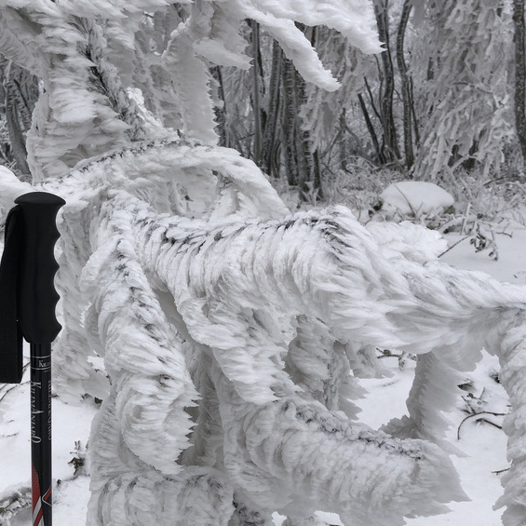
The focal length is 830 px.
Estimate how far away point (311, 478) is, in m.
0.75
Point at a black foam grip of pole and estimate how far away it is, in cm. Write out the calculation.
Pixel: (39, 266)
Edge pixels: (37, 343), (39, 192)
Apparent size = sqrt((39 - 37)^2 + (343 - 192)^2) = 151 px
Physical size: about 13.5 cm
Depth = focal length * physical size / apparent size = 830 * 13.5 / 151 = 74.2 cm
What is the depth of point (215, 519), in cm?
77.8
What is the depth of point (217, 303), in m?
0.70
